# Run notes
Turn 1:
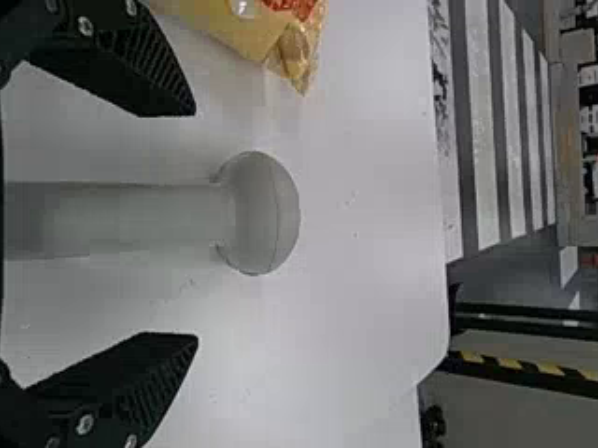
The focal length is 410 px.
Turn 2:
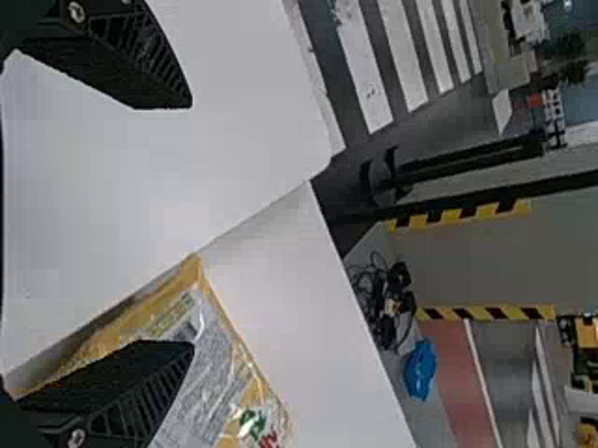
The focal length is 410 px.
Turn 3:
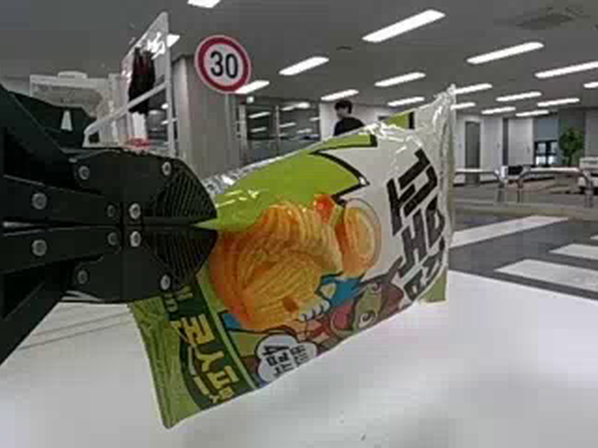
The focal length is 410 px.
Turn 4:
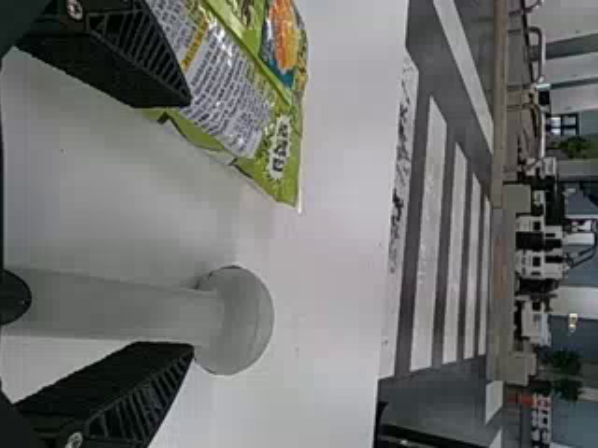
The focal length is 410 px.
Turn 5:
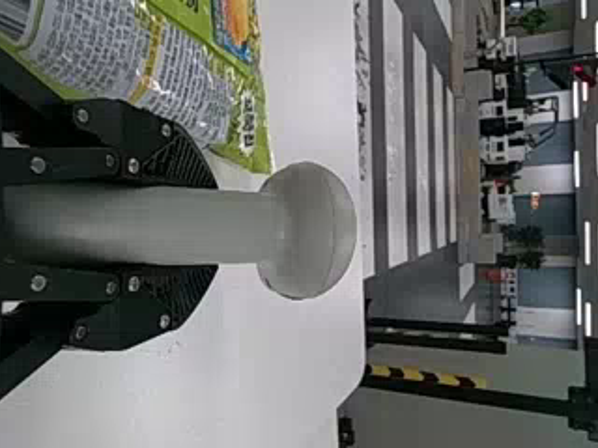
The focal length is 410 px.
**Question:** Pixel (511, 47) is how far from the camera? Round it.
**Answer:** 8.1 m.

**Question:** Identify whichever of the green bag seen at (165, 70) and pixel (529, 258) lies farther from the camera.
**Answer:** Pixel (529, 258).

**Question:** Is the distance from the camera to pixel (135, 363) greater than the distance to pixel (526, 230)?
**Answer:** No.

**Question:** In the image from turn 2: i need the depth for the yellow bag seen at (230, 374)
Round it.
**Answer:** 0.4 m.

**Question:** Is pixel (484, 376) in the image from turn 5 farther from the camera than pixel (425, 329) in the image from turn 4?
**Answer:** No.

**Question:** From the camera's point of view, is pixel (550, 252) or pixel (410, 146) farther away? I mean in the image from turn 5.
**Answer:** Pixel (550, 252).

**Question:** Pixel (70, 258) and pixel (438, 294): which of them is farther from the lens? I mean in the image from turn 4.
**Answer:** Pixel (438, 294).

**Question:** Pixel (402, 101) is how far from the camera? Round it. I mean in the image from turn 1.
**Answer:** 0.5 m.

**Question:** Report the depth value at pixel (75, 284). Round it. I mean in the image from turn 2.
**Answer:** 0.3 m.

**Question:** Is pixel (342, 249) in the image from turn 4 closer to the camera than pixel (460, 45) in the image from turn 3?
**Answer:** Yes.

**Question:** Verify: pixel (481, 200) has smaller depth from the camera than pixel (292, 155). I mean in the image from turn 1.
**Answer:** No.

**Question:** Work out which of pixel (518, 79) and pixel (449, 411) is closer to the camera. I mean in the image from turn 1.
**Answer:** Pixel (449, 411).

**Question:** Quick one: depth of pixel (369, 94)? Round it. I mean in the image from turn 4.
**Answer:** 0.6 m.

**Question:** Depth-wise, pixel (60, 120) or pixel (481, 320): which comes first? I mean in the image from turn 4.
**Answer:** Pixel (60, 120).

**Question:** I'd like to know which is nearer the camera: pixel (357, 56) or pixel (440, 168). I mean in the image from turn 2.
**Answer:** Pixel (440, 168).

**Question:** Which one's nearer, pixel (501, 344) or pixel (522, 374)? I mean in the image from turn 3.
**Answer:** Pixel (522, 374).

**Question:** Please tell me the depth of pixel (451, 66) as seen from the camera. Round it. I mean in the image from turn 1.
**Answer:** 2.6 m.

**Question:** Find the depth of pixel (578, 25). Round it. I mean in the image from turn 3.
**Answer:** 5.0 m.

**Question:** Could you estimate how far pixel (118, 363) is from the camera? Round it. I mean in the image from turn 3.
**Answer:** 0.4 m.

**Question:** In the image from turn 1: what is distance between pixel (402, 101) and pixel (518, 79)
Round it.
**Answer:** 4.3 m.

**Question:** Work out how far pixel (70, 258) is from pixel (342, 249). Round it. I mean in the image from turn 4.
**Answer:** 0.3 m.

